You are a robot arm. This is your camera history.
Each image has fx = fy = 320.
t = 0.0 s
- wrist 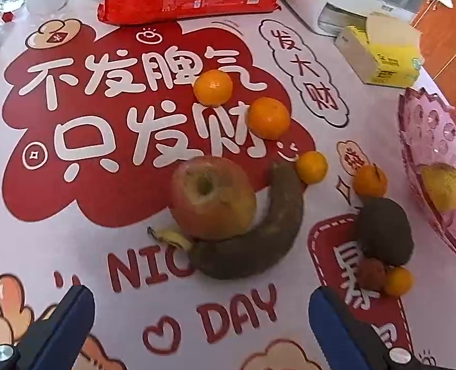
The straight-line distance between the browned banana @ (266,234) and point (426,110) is 35.1cm.
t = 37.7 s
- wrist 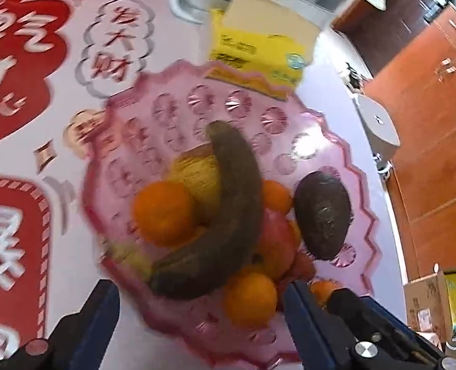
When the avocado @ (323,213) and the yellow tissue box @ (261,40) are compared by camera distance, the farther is the yellow tissue box.
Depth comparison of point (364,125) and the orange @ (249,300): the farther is point (364,125).
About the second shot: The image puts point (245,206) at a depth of 20.8cm.
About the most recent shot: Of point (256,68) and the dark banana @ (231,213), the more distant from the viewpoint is point (256,68).
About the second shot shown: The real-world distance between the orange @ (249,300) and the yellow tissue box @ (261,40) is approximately 32.2cm.
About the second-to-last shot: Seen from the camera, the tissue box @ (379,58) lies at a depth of 42.4cm.
